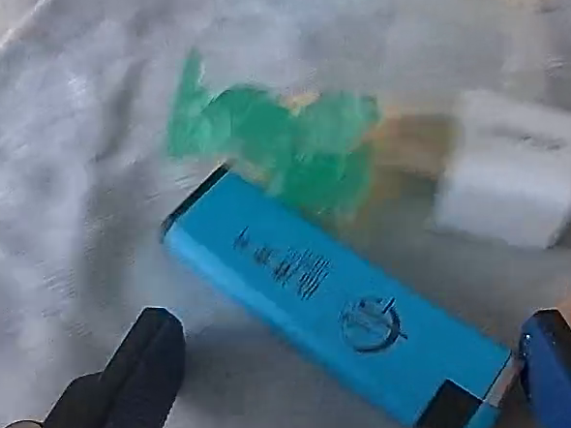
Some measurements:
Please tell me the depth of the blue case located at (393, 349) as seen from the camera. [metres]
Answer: ~0.111 m
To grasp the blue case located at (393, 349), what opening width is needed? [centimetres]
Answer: ~2.2 cm
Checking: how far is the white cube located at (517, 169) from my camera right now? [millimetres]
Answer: ~121 mm
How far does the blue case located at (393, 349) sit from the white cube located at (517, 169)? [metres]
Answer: ~0.045 m
